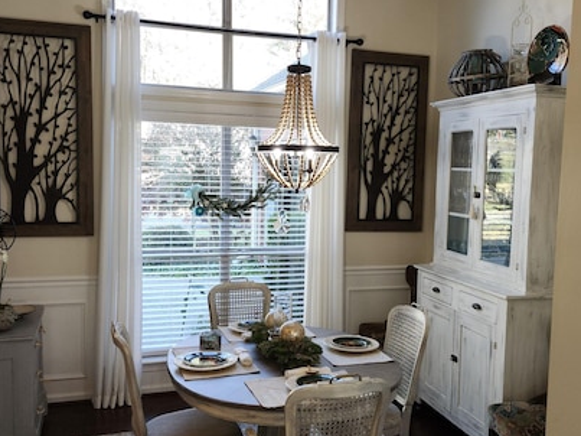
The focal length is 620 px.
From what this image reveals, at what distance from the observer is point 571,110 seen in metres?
1.14

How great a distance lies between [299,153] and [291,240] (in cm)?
191

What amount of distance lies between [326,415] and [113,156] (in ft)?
9.33

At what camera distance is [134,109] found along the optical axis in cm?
448

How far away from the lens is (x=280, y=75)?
4940mm

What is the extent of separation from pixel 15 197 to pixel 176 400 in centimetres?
185

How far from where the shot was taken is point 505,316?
345 centimetres

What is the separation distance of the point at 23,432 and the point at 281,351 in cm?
165

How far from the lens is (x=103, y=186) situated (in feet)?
14.7

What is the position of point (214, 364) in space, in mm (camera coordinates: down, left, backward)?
(704, 364, -3004)

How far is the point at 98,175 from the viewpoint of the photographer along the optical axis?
4568 mm

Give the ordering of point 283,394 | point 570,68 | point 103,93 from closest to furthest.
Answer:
point 570,68 → point 283,394 → point 103,93

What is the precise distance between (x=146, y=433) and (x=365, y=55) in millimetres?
3351

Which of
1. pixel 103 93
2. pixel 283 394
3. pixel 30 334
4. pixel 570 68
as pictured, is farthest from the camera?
pixel 103 93

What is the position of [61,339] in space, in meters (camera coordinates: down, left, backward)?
(0.88, 1.65, -4.60)

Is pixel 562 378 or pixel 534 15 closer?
pixel 562 378

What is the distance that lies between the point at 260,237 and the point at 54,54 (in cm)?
197

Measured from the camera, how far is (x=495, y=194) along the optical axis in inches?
147

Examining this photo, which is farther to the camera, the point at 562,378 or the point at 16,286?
the point at 16,286

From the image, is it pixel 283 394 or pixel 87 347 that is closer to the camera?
pixel 283 394

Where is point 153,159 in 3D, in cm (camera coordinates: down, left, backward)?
(-43, 101, -468)

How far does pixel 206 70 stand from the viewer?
4801mm

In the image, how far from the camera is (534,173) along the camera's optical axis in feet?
11.1
